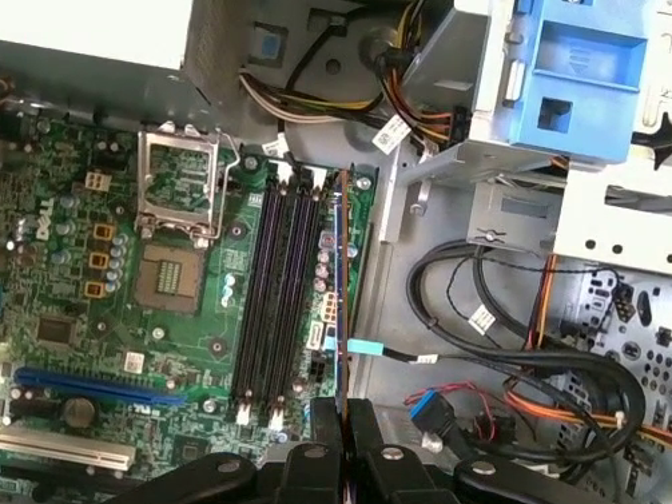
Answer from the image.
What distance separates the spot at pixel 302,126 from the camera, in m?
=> 0.339
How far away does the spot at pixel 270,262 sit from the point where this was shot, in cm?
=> 32.8
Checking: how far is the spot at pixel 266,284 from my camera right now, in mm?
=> 328
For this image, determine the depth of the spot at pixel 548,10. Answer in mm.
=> 181
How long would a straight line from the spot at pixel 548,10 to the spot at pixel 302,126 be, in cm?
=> 18.3
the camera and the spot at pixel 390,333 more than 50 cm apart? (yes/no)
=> no
